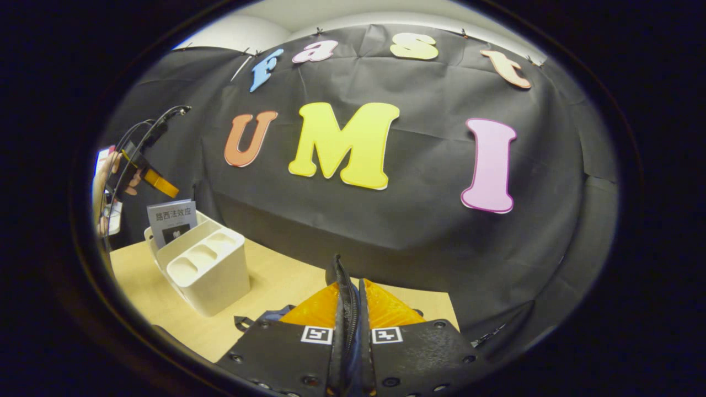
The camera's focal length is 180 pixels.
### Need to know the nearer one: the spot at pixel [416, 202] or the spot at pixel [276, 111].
The spot at pixel [416, 202].

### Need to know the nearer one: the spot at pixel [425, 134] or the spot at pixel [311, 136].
The spot at pixel [425, 134].

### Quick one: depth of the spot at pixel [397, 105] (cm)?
Approximately 44.5 cm.

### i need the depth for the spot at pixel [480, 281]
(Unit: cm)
Approximately 45.6 cm.

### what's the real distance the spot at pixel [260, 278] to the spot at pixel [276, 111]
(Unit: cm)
Approximately 73.5 cm.

